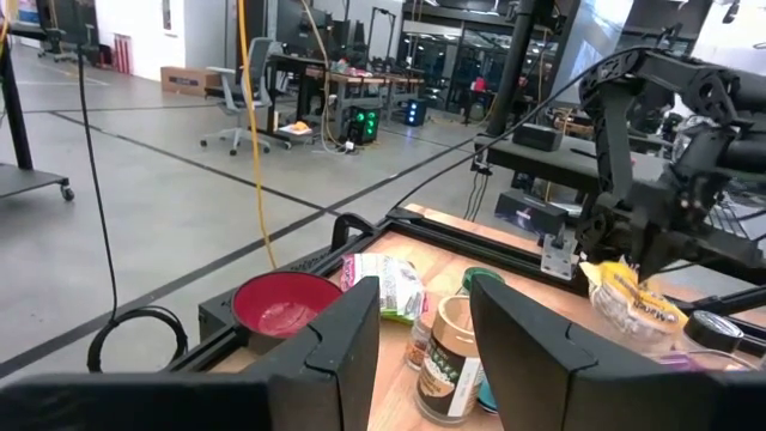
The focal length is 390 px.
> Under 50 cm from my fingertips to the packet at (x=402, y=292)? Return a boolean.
True
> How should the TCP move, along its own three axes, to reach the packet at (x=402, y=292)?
0.9 cm right / 19.7 cm down / 33.1 cm forward.
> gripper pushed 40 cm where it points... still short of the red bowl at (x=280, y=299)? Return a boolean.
False
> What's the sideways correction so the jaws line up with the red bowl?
12.5 cm left.
